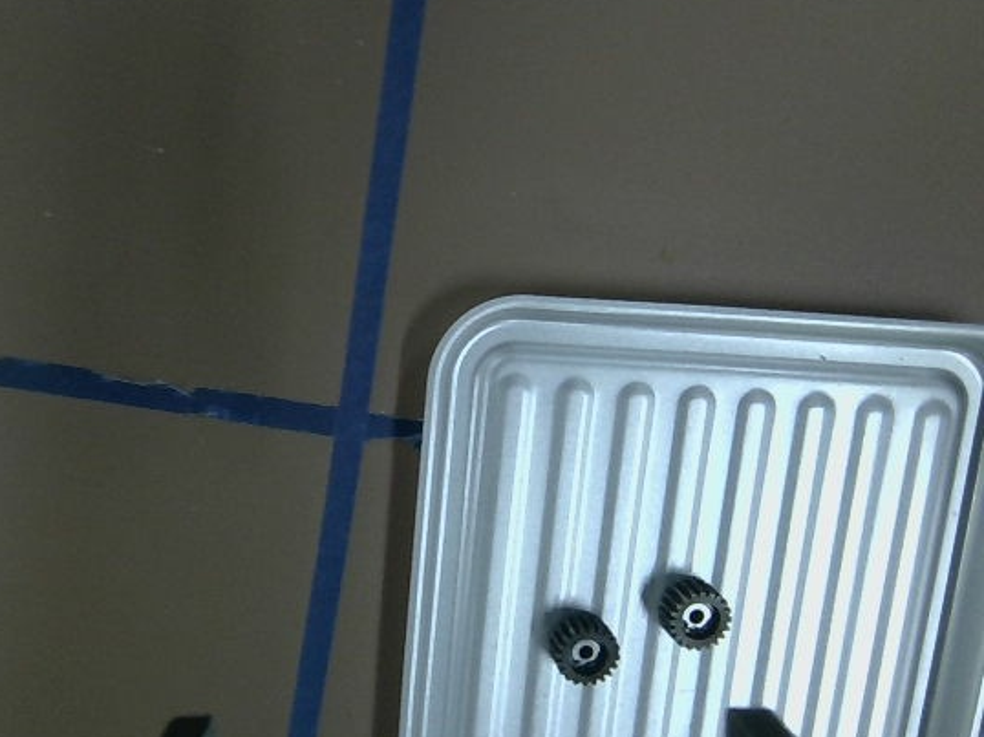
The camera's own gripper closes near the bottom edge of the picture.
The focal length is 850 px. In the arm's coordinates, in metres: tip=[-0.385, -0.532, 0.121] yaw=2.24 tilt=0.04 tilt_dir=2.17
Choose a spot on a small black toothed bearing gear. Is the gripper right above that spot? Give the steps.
Small black toothed bearing gear: pixel (584, 646)
Spot straight below the gripper: (425, 562)
Offset right in the picture: about 0.052 m
Offset up in the picture: about -0.032 m
Picture right, in the arm's axes = (cos(yaw), sin(yaw)) = (cos(2.24), sin(2.24)) = (-0.620, 0.784)
Picture up, in the arm's axes = (-sin(yaw), cos(yaw)) = (-0.784, -0.620)
Move = offset right * picture right + offset up * picture up = 0.052 * (-0.620, 0.784) + (-0.032) * (-0.784, -0.620) = (-0.007, 0.061) m
Target = tip + move = (-0.385, -0.532) + (-0.007, 0.061) = (-0.392, -0.471) m
Distance to move = sqrt((-0.007)^2 + 0.061^2) = 0.061 m
Lined up (within 0.02 m)? 0.061 >= 0.02, so no
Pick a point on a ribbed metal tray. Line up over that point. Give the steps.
Ribbed metal tray: pixel (783, 458)
Spot straight below the gripper: (425, 562)
Offset right in the picture: about 0.120 m
Offset up in the picture: about 0.030 m
Picture right, in the arm's axes = (cos(yaw), sin(yaw)) = (cos(2.24), sin(2.24)) = (-0.620, 0.784)
Picture up, in the arm's axes = (-sin(yaw), cos(yaw)) = (-0.784, -0.620)
Move = offset right * picture right + offset up * picture up = 0.120 * (-0.620, 0.784) + 0.030 * (-0.784, -0.620) = (-0.098, 0.075) m
Target = tip + move = (-0.385, -0.532) + (-0.098, 0.075) = (-0.483, -0.457) m
Distance to move = sqrt((-0.098)^2 + 0.075^2) = 0.123 m
Lined up before moving (within 0.02 m)? 0.123 >= 0.02, so no
